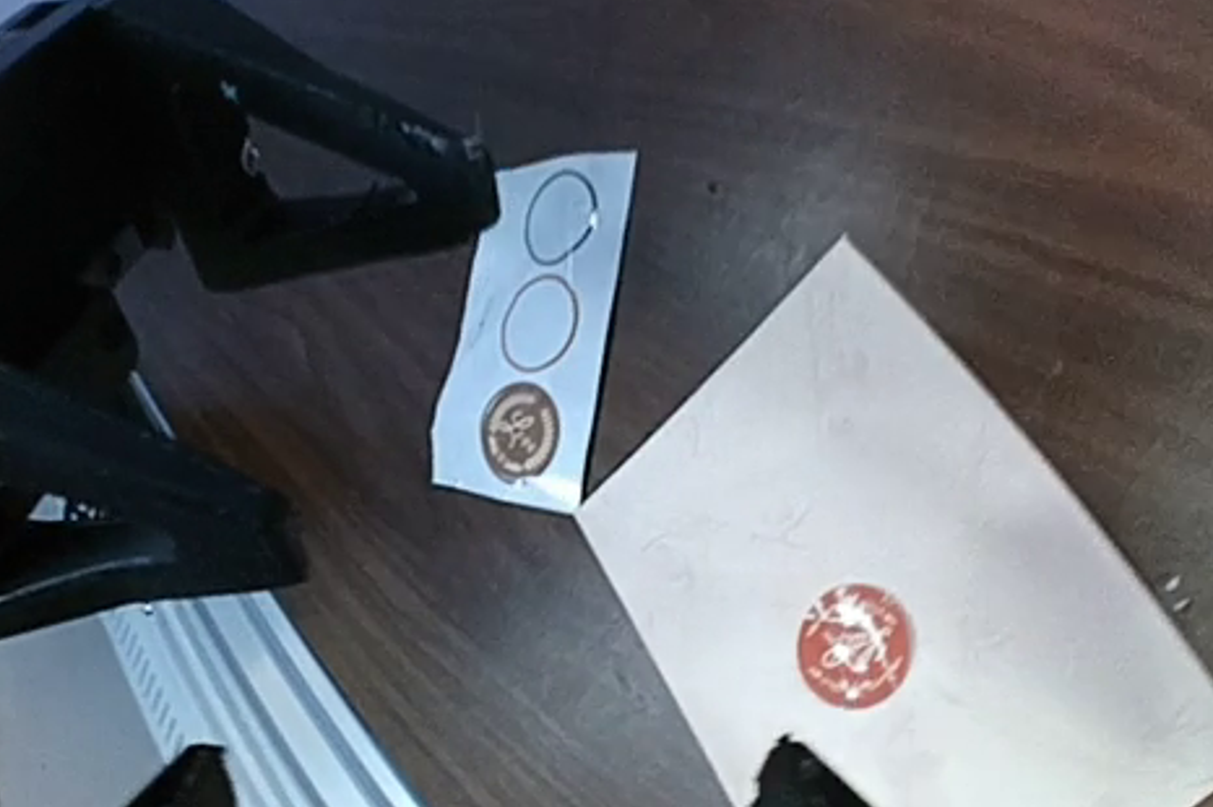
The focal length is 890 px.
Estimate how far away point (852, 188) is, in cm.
22.0
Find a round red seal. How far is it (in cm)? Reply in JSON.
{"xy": [852, 633], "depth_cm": 18.9}
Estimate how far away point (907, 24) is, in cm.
21.6
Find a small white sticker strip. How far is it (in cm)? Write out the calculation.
Location: (524, 386)
Edges: (501, 499), (558, 160)
Size in the image = sqrt((558 - 501)^2 + (499 - 160)^2) = 344 px
Actual size: about 11.5 cm
Distance = focal length * actual size / size in the image = 890 * 11.5 / 344 = 29.8 cm
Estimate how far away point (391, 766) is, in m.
0.286
